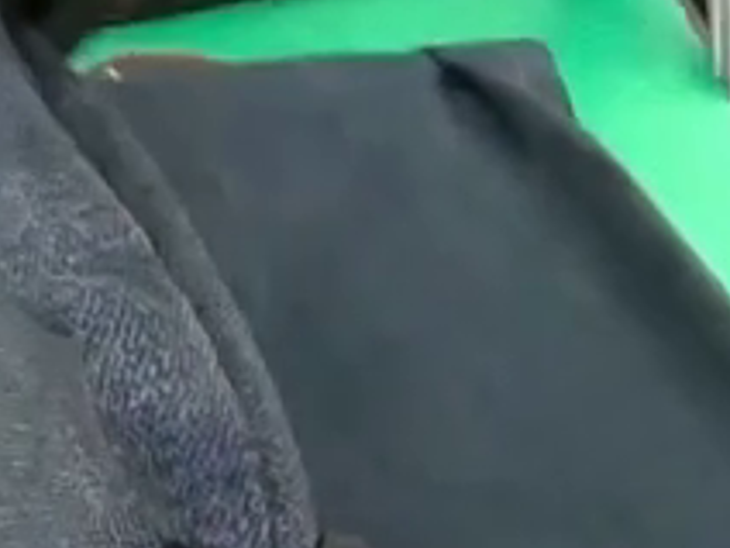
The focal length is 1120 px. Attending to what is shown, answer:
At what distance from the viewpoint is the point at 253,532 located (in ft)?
0.32

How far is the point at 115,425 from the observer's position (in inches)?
4.08

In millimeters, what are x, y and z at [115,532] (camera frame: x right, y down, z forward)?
(-23, 24, 100)

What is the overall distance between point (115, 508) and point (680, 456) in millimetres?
306

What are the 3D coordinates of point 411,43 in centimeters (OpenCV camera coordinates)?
(1.7, -10.1, 52.4)

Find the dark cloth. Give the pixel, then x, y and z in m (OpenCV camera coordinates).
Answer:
[218,532], at (-0.013, 0.023, 0.098)

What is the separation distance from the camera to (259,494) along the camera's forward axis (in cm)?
10.1

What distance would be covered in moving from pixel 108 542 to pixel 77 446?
10 millimetres

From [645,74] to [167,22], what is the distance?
211mm

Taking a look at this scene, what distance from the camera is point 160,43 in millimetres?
515

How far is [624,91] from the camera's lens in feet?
1.70

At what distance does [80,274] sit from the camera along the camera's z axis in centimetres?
11.2

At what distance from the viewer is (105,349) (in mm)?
108

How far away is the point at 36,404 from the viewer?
0.11 m
